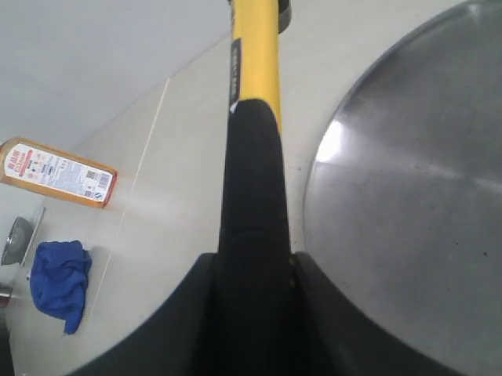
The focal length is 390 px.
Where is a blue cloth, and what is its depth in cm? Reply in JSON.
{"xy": [57, 284], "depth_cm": 69.1}
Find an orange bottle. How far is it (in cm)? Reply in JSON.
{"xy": [55, 175], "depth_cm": 75.0}
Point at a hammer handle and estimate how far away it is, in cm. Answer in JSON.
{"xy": [252, 157], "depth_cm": 10.8}
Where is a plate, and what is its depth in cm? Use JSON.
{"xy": [408, 197], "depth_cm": 22.6}
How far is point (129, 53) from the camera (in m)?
0.729
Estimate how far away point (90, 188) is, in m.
0.784
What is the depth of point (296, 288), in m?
0.098
